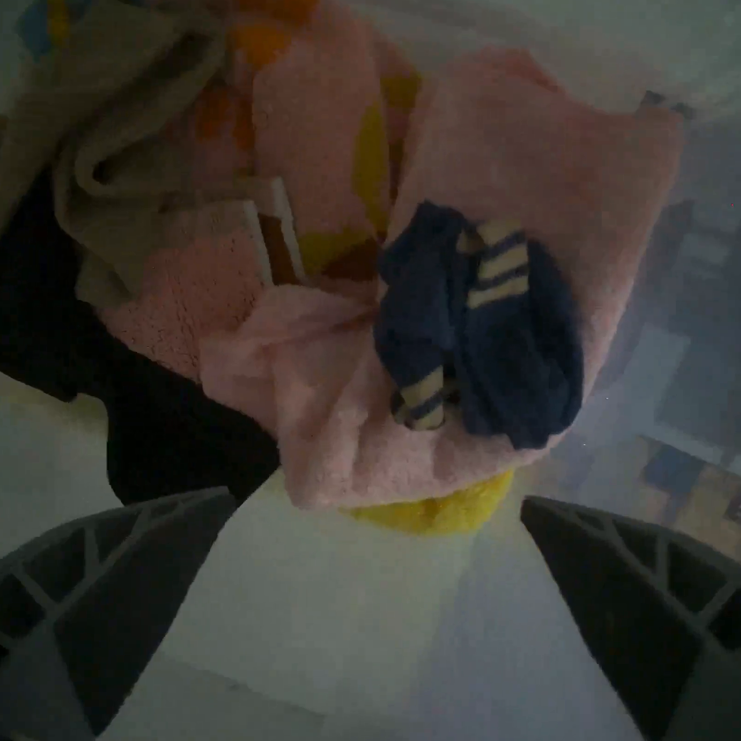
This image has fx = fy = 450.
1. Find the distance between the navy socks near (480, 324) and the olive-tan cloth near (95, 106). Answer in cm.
Just about 17.5 centimetres.
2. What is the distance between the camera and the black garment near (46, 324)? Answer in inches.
Roughly 7.4 inches from the viewpoint.
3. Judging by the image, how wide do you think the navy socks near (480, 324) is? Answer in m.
Just about 0.077 metres.
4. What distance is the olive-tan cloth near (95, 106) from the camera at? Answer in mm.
Approximately 159 millimetres.
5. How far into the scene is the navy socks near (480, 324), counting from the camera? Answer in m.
Depth: 0.164 metres.
